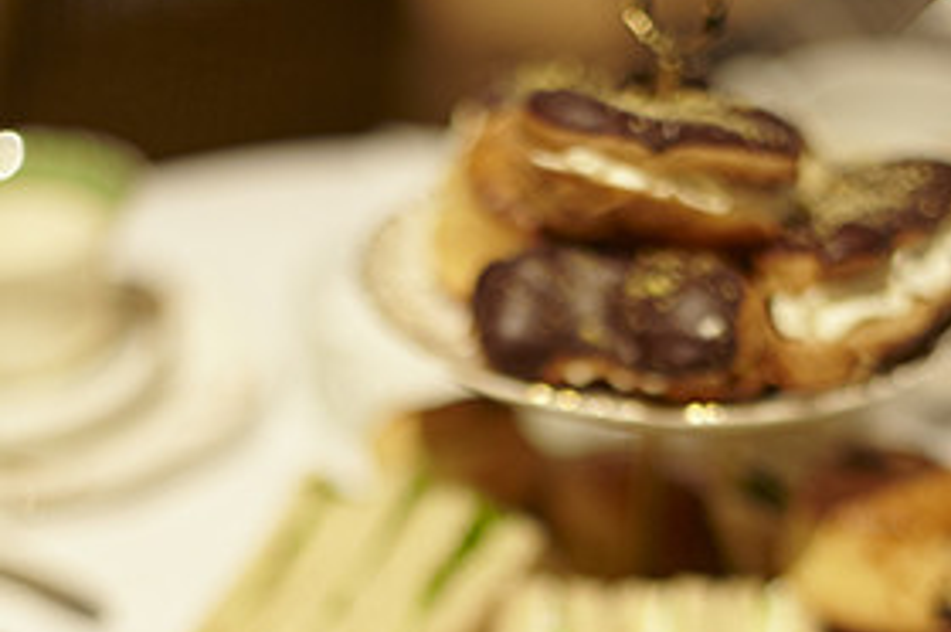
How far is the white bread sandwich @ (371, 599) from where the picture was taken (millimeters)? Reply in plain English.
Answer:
Somewhere near 884 mm.
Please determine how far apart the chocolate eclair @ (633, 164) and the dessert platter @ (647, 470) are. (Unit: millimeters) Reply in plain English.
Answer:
The distance is about 127 mm.
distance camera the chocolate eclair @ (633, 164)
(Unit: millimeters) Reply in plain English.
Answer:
Around 792 mm.
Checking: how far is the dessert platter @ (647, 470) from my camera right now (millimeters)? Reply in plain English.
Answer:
It's 893 mm away.
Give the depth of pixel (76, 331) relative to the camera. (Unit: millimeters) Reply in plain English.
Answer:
1027 mm from the camera.
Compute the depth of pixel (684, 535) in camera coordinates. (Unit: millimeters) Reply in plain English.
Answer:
Around 936 mm.
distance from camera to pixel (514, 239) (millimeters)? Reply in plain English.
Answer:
837 mm or so.
